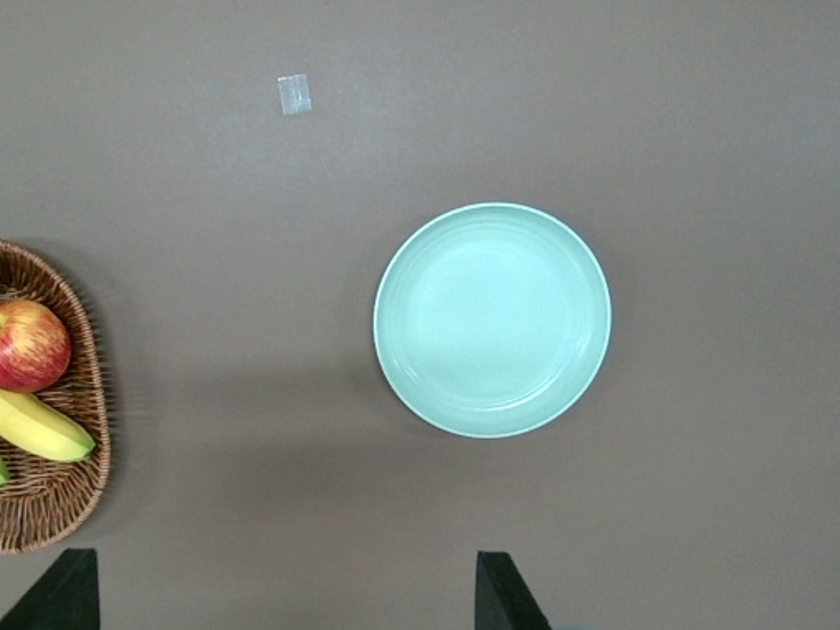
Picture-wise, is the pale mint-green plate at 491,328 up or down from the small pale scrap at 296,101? Down
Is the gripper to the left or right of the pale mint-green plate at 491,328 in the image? Left
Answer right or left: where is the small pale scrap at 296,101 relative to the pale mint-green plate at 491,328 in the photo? Left
